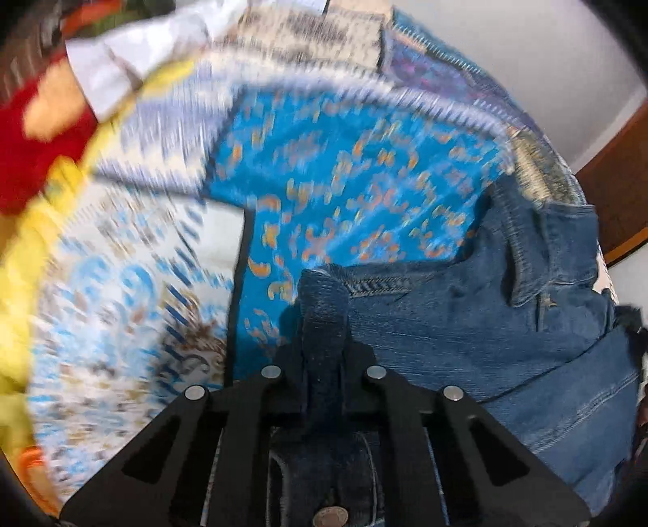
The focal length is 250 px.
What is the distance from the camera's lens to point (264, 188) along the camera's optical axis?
15.9 cm

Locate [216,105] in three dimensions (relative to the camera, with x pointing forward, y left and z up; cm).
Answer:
(14.8, 8.2, 11.8)

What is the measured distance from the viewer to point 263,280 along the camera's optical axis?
0.151 m

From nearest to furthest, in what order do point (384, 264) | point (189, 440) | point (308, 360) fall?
point (189, 440)
point (308, 360)
point (384, 264)

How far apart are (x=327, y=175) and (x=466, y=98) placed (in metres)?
0.231

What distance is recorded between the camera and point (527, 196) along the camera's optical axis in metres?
0.178

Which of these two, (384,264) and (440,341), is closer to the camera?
(440,341)

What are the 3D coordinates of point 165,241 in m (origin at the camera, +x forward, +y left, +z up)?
(0.119, 0.089, 0.011)

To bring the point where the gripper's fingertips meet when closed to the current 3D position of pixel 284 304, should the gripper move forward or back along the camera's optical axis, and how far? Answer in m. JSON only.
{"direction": "forward", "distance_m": 0.023}

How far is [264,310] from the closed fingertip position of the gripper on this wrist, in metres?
0.040

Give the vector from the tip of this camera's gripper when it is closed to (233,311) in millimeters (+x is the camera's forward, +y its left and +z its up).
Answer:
(7, 53, 6)

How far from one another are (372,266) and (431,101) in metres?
0.177

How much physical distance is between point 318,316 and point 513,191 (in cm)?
17.6

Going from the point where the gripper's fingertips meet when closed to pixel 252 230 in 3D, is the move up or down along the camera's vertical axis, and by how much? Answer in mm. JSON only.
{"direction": "up", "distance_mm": 55}

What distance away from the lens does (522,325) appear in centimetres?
13.5

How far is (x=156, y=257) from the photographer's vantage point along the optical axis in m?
0.112

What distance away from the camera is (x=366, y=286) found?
0.153 metres

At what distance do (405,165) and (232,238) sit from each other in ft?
0.467

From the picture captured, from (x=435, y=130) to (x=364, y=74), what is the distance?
0.433 ft

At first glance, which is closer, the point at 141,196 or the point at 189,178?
the point at 141,196

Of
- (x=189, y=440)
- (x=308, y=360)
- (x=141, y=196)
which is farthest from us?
(x=141, y=196)

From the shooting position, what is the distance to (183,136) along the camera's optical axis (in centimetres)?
13.9

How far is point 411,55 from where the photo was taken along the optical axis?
0.315 meters

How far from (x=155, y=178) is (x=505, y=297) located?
0.830ft

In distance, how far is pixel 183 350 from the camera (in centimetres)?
11.0

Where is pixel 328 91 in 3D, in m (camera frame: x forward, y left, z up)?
(0.181, -0.003, 0.149)

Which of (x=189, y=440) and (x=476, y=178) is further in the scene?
(x=476, y=178)
